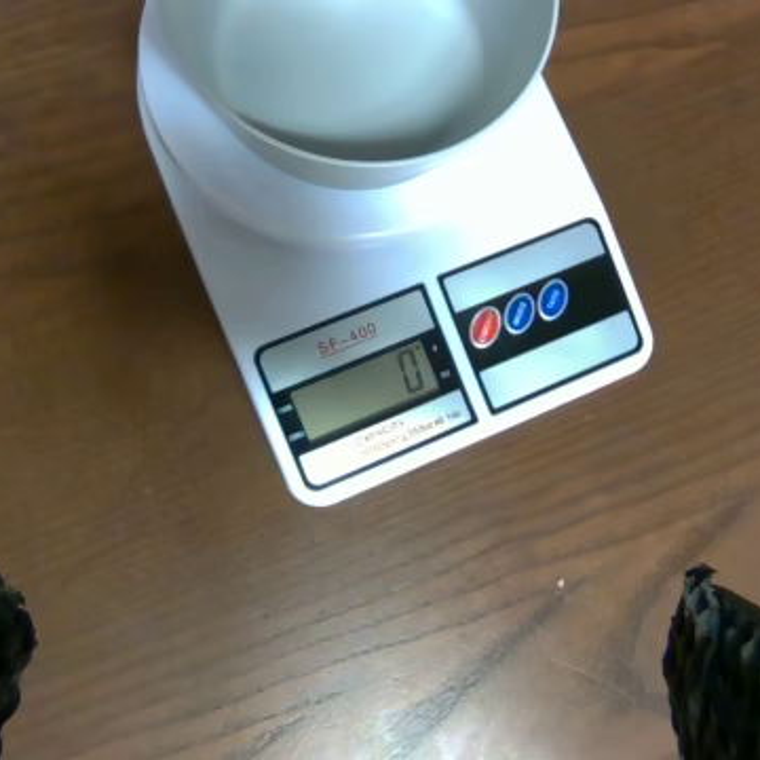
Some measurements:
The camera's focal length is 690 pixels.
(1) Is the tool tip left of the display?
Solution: Yes.
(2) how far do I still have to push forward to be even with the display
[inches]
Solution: 6.1 inches.
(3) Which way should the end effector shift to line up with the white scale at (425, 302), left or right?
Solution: Right.
